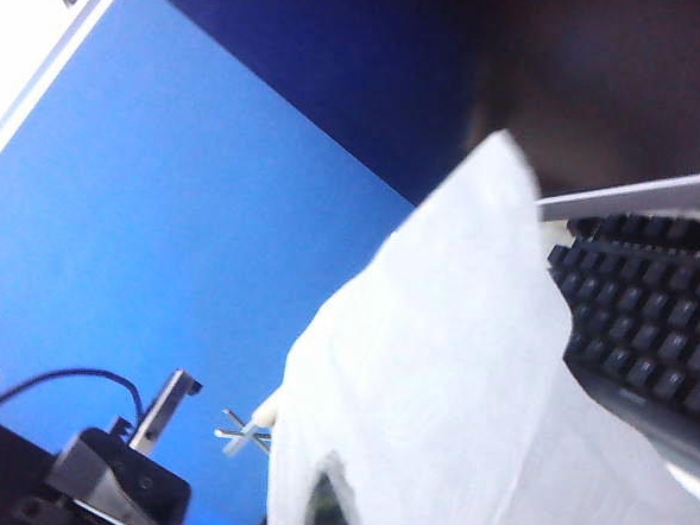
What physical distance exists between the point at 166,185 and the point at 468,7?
1.348ft

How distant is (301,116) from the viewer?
1.814 ft

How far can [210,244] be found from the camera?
0.55m

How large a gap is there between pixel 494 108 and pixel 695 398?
0.562 ft

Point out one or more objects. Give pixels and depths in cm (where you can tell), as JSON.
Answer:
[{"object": "keyboard", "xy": [650, 295], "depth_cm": 31.6}, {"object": "tissue", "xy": [448, 390]}]

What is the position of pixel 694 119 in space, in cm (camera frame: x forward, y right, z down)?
(17.1, 11.0, -4.6)

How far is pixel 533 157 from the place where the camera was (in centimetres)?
24.1

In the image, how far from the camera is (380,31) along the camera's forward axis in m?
0.23

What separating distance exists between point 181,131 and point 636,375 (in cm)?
44.0

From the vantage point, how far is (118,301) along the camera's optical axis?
542mm

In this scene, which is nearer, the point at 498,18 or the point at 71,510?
the point at 498,18

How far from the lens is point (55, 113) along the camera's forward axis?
0.50 m

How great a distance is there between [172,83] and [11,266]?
0.751 ft

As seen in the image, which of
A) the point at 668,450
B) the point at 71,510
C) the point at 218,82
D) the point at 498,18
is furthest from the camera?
the point at 218,82

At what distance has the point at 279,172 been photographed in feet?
1.83

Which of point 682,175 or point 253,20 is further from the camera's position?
point 253,20

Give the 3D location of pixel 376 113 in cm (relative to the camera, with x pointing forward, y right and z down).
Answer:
(29.0, 1.4, -8.0)

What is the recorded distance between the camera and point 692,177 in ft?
0.63
